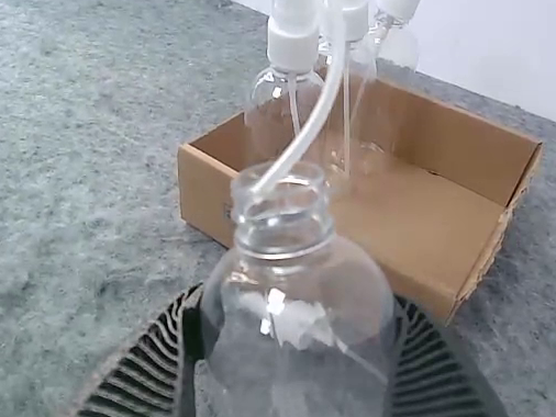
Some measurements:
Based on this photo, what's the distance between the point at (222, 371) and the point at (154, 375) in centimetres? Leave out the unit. 2.0
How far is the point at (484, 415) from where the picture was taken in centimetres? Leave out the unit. 8.1
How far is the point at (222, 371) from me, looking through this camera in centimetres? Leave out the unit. 11.3
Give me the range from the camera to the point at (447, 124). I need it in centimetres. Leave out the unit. 31.5
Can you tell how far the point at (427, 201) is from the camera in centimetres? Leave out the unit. 32.2
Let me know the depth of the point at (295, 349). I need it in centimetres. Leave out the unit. 10.7
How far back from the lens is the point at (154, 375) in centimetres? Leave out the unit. 9.7
